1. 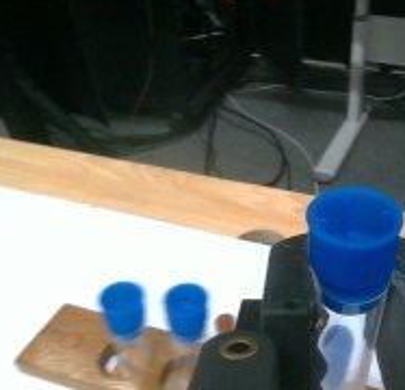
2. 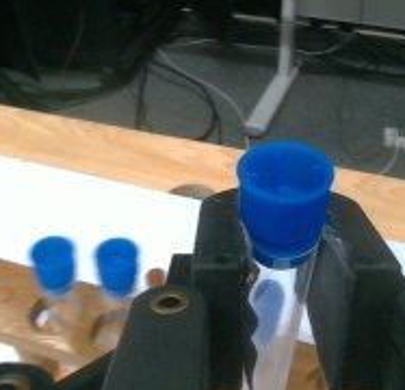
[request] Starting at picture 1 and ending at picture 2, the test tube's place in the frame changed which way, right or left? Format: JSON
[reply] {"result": "left"}
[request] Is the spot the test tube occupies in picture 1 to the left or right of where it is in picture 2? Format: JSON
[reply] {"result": "right"}
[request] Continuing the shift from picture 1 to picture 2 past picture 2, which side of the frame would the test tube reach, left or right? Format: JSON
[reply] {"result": "left"}
